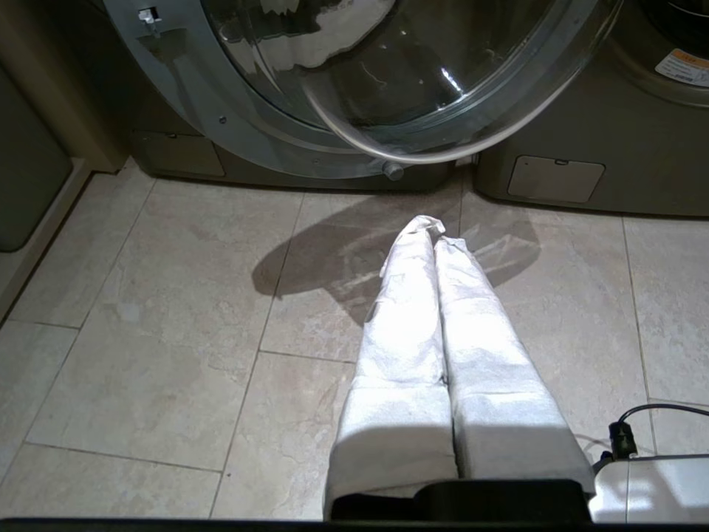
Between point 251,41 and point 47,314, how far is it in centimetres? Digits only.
77.0
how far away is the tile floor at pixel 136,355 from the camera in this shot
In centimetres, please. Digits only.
89.2
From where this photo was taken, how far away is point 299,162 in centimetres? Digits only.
57.4
